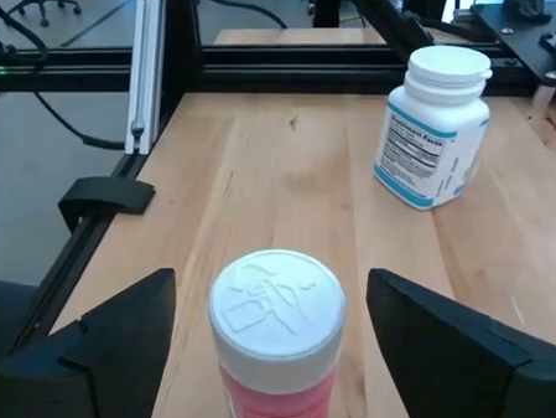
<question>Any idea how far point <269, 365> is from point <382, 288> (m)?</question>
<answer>0.034 meters.</answer>
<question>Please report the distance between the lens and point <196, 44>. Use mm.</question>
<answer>357 millimeters.</answer>
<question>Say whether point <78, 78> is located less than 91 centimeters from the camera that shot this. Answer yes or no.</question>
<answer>Yes.</answer>
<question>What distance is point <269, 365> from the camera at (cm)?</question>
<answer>10.0 centimeters.</answer>
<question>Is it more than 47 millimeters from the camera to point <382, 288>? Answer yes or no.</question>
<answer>Yes.</answer>
